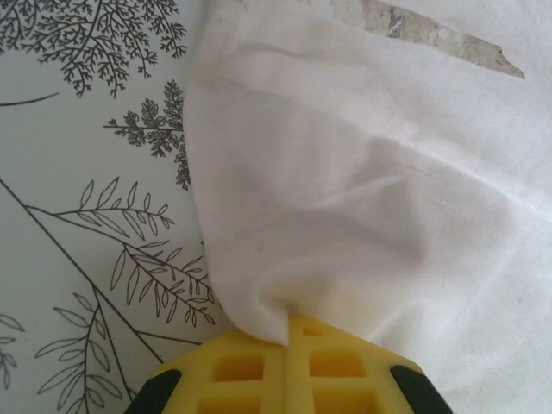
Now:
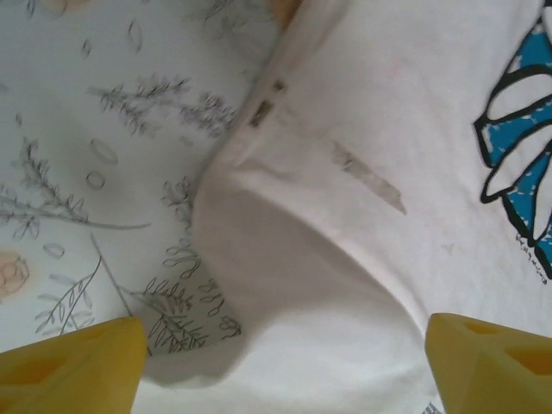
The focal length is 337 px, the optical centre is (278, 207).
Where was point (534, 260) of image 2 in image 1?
out of view
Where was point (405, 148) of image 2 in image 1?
out of view
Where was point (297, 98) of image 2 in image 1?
out of view
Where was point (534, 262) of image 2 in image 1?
out of view
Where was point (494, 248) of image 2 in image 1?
out of view
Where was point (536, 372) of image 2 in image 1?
on the gripper
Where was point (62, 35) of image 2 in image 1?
out of view
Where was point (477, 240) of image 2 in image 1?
out of view
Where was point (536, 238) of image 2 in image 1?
out of view
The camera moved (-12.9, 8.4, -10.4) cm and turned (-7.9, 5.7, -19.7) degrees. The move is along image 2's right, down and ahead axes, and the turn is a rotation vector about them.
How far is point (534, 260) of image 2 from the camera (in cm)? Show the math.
Same point in image 1: out of view, so can't triangulate
Depth by eye ≈ 27.3 cm
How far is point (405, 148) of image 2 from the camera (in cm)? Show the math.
Same point in image 1: out of view, so can't triangulate
Depth by eye ≈ 19.2 cm
